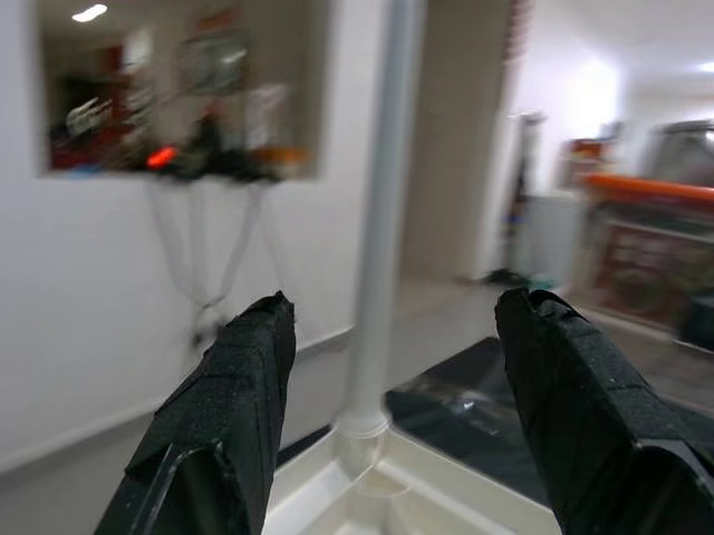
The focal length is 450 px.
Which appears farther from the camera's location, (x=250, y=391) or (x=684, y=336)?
(x=684, y=336)

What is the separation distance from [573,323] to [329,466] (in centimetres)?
33.8

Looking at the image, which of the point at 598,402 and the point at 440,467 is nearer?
the point at 598,402

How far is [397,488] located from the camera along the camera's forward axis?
0.350 metres

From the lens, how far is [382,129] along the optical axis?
14.25 inches

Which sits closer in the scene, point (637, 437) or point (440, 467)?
point (637, 437)

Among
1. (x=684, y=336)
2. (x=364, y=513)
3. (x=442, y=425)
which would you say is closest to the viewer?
(x=364, y=513)

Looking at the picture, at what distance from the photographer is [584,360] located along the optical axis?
0.070 m

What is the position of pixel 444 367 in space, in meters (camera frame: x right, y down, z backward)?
(0.111, 0.132, -0.596)

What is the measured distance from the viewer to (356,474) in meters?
0.367

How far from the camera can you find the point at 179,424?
6.1 centimetres

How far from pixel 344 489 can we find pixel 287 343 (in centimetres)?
30.2

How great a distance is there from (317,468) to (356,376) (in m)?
0.082

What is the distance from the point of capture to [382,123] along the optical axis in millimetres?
362

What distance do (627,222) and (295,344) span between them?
3.179 feet

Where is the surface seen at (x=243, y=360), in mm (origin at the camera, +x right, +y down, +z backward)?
(-19, 15, -73)

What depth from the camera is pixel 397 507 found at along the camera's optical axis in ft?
1.099

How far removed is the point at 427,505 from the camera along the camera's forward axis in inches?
13.32

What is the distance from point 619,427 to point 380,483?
1.086 ft

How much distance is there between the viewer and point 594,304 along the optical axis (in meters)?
0.953

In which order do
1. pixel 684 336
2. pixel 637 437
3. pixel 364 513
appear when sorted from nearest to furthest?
pixel 637 437, pixel 364 513, pixel 684 336

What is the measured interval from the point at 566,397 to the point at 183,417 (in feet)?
0.190

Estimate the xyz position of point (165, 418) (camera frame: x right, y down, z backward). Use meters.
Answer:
(-0.027, 0.021, -0.063)
